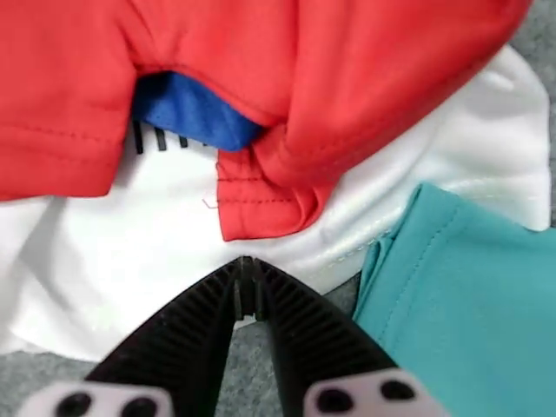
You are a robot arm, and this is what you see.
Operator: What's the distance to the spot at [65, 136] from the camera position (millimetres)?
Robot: I'd estimate 98 mm.
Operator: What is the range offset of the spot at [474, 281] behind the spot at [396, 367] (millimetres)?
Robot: 47 mm behind.
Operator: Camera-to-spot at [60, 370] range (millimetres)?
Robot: It's roughly 128 mm from the lens.
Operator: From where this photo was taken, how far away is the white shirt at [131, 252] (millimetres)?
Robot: Approximately 118 mm.
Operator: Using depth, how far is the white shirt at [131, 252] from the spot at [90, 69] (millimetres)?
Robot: Somewhere around 52 mm.
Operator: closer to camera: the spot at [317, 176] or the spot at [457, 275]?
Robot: Pretty sure it's the spot at [317, 176].
